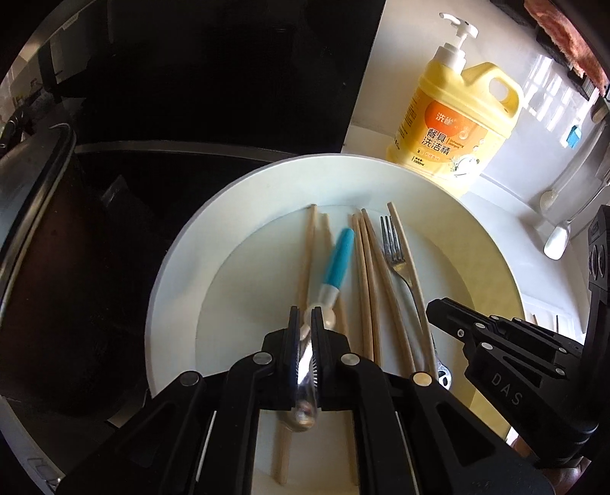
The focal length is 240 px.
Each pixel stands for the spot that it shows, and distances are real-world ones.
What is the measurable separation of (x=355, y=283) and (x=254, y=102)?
22.8cm

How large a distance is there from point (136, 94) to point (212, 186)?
200mm

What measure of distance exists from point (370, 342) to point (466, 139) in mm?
249

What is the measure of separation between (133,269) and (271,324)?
0.114 meters

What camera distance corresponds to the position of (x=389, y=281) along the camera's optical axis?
0.626ft

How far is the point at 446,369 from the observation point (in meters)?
0.157

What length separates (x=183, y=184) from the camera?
0.828ft

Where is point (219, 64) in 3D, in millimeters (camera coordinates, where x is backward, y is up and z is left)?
(-182, 212, 95)

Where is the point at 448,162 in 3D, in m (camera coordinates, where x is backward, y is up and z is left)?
(-0.236, 0.116, -0.179)

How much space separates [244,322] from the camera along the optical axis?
0.533 ft

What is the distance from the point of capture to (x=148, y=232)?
16.4 cm

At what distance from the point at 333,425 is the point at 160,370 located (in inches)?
4.72

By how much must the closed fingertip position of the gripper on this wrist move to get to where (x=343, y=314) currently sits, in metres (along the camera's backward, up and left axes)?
(-0.044, -0.011, -0.030)

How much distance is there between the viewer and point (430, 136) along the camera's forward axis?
0.216 metres

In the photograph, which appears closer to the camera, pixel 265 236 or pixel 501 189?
pixel 265 236

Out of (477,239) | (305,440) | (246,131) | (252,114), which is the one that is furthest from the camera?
(246,131)

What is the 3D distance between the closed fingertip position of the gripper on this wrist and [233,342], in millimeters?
63

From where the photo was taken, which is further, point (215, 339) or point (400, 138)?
point (400, 138)

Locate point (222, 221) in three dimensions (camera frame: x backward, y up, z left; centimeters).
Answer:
(-15.9, 2.4, 5.9)

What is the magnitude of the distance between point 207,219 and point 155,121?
254 millimetres

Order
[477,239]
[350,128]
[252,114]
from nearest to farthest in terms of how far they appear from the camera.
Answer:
[477,239] → [252,114] → [350,128]

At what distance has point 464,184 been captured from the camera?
268 mm

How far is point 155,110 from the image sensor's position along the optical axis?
23.4 centimetres

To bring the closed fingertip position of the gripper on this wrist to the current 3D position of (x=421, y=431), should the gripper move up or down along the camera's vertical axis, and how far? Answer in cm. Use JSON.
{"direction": "down", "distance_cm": 1.7}

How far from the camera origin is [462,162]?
0.760 feet

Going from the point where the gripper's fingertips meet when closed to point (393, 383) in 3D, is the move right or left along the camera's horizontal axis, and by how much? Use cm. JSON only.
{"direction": "right", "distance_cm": 3.2}

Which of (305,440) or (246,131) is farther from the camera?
(246,131)
